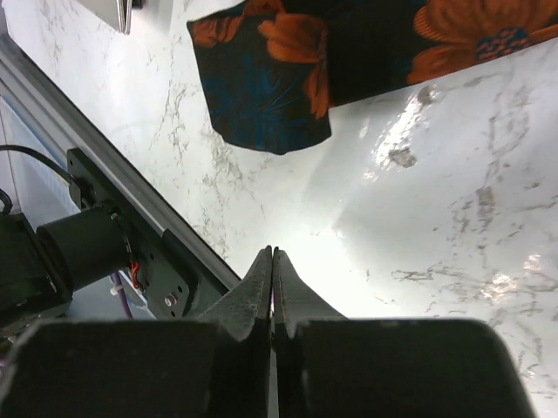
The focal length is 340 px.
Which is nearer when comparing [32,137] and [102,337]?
[102,337]

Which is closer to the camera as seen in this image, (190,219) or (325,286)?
(325,286)

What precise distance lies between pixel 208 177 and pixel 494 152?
0.532 feet

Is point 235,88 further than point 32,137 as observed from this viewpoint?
No

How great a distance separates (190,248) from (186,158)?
0.256 feet

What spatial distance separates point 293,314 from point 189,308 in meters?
0.240

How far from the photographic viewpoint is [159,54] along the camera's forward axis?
0.705 ft

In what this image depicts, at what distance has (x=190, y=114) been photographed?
21.6 centimetres

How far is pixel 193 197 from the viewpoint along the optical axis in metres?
0.246

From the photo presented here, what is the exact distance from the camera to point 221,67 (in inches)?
4.58

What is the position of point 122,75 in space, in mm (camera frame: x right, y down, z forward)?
(-115, -100, 250)

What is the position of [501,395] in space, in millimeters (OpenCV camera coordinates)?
(20, 16, 30)

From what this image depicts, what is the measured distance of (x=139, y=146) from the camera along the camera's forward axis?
26.9 cm

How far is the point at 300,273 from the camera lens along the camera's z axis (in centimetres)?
20.2

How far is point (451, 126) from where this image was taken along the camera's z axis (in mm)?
124

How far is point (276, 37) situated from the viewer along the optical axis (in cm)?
9.8

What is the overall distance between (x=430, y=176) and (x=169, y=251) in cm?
22.0
